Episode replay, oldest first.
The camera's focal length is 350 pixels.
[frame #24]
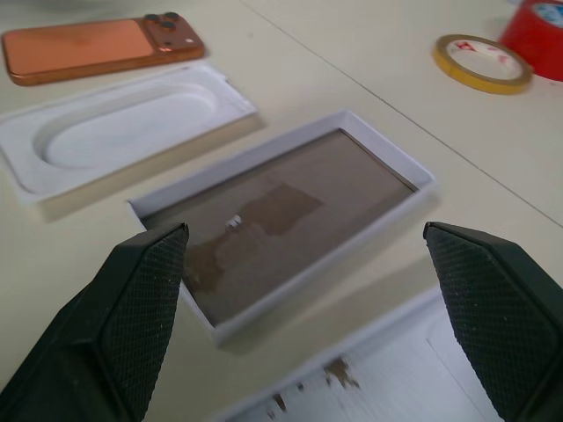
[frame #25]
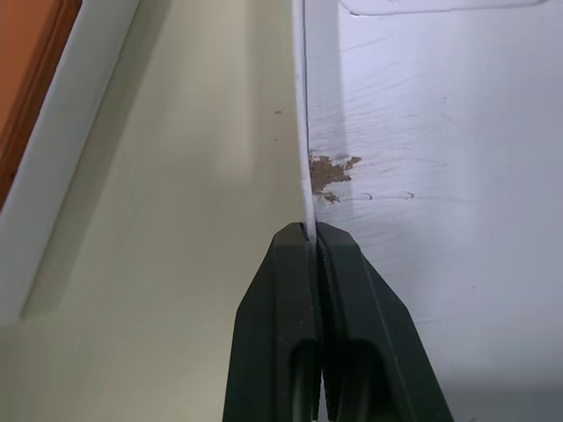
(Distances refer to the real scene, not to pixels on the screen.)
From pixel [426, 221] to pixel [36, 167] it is 12.0 cm.
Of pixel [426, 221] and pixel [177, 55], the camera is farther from pixel [177, 55].
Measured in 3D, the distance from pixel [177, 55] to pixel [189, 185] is 5.0 cm.
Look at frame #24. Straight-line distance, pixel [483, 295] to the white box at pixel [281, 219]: 15.7 cm.
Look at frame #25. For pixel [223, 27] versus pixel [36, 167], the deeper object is pixel [223, 27].
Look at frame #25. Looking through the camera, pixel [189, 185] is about 12.4 cm away.
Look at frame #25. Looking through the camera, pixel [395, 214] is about 10.6 cm away.
